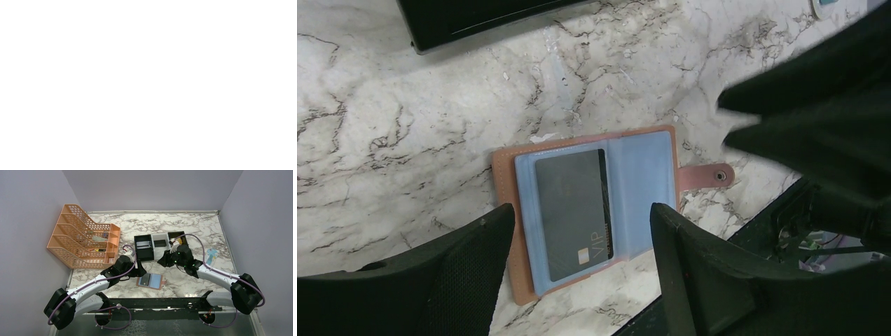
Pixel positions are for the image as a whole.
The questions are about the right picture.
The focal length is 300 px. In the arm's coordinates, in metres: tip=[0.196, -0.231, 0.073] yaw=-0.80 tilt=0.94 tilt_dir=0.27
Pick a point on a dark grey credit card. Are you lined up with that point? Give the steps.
Dark grey credit card: pixel (572, 214)
Going straight down, the gripper lands at: (537, 194)
Error right in the image ≈ 0.026 m
Error up in the image ≈ -0.015 m
Image right, in the arm's axes = (cos(yaw), sin(yaw)) = (cos(-0.80), sin(-0.80)) = (0.697, -0.717)
Image up, in the arm's axes = (-sin(yaw), cos(yaw)) = (0.717, 0.697)
Move = error right × image right + error up × image up = 0.026 × (0.697, -0.717) + (-0.015) × (0.717, 0.697) = (0.007, -0.029) m
Target = tip + move = (0.196, -0.231) + (0.007, -0.029) = (0.203, -0.260) m
Length of the move = √(0.007² + (-0.029)²) = 0.030 m
Lined up (within 0.02 m)? 0.030 ≥ 0.02, so no
